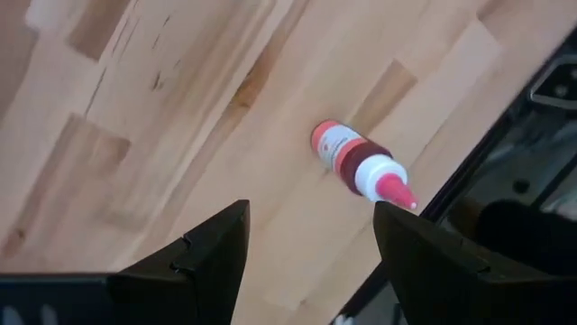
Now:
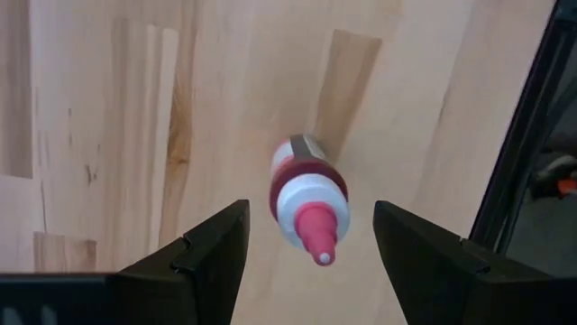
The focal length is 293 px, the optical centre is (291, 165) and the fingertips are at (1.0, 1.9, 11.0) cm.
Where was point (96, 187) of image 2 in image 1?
[156, 95]
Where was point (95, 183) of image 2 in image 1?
[157, 92]
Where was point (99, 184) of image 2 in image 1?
[161, 94]
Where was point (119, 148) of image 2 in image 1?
[196, 71]
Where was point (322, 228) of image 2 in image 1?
[405, 192]
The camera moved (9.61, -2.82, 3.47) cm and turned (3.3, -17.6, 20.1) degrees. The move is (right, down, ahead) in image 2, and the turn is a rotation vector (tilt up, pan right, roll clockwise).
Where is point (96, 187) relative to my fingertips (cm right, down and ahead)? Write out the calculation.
Match in image 1: (156, 95)
Lens distortion: small
Corrected for the turn = (156, 95) rotated by (-3.3, 17.6, -20.1) degrees = (242, 149)
Parallax in x = 242 - 96 = 146 px
Pixels from centre = 242 - 291 = -49 px
Depth = (focal length * move right - pixels from centre * move ahead) / parallax = (293 * 9.61 - (-49) * 3.47) / 146 = (2815.73 - (-170.03)) / 146 = 2985.76 / 146 = 20.5 cm
Right of the camera ~ -13.8 cm
Down from the camera ~ 1.6 cm
Offset = (right, down, depth) - fingertips = (-13.8, 1.6, 20.5) - (1.0, 1.9, 11.0) = (-14.8, -0.3, 9.5) cm
Between the fingers? no
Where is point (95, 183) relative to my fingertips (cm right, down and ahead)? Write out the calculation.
Match in image 1: (157, 92)
Lens distortion: small
Corrected for the turn = (157, 92) rotated by (-3.3, 17.6, -20.1) degrees = (242, 146)
Parallax in x = 242 - 95 = 147 px
Pixels from centre = 242 - 291 = -49 px
Depth = (focal length * move right - pixels from centre * move ahead) / parallax = (293 * 9.61 - (-49) * 3.47) / 147 = (2815.73 - (-170.03)) / 147 = 2985.76 / 147 = 20.3 cm
Right of the camera = (x - centre x) * depth / focal length = (95 - 291) * 20.3 / 293 = -13.6 cm
Down from the camera = (y - centre y) * depth / focal length = (183 - 165) * 20.3 / 293 = 1.2 cm
Offset = (right, down, depth) - fingertips = (-13.6, 1.2, 20.3) - (1.0, 1.9, 11.0) = (-14.6, -0.7, 9.3) cm
Between the fingers? no
